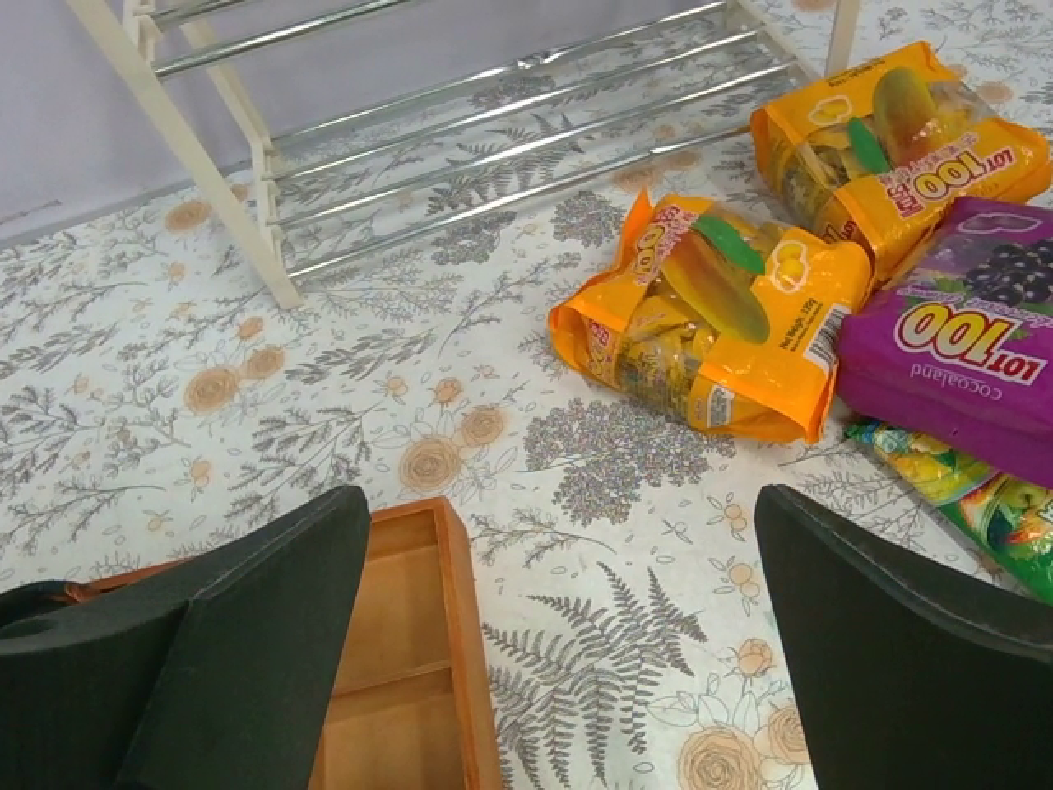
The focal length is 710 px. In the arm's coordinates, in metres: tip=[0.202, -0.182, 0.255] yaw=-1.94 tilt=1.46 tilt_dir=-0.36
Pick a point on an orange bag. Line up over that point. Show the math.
Orange bag: at (701, 328)
Where the gripper would land: (621, 709)
Error right in the picture: about 0.054 m
Error up in the picture: about 0.186 m
Picture right, in the arm's axes = (cos(yaw), sin(yaw)) = (cos(-1.94), sin(-1.94)) = (-0.361, -0.933)
Picture up, in the arm's axes = (-sin(yaw), cos(yaw)) = (0.933, -0.361)
Move = error right * picture right + error up * picture up = 0.054 * (-0.361, -0.933) + 0.186 * (0.933, -0.361) = (0.154, -0.118) m
Target = tip + move = (0.202, -0.182) + (0.154, -0.118) = (0.356, -0.300) m
Length of the move = sqrt(0.154^2 + (-0.118)^2) = 0.194 m
Lined up before moving (within 0.02 m)? 0.194 >= 0.02, so no
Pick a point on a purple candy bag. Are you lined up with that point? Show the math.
Purple candy bag: at (1015, 349)
Where the gripper would land: (621, 709)
Error right in the picture: about 0.192 m
Error up in the picture: about 0.133 m
Picture right, in the arm's axes = (cos(yaw), sin(yaw)) = (cos(-1.94), sin(-1.94)) = (-0.361, -0.933)
Picture up, in the arm's axes = (-sin(yaw), cos(yaw)) = (0.933, -0.361)
Move = error right * picture right + error up * picture up = 0.192 * (-0.361, -0.933) + 0.133 * (0.933, -0.361) = (0.055, -0.227) m
Target = tip + move = (0.202, -0.182) + (0.055, -0.227) = (0.257, -0.409) m
Length of the move = sqrt(0.055^2 + (-0.227)^2) = 0.234 m
Lined up (within 0.02 m)? 0.234 >= 0.02, so no
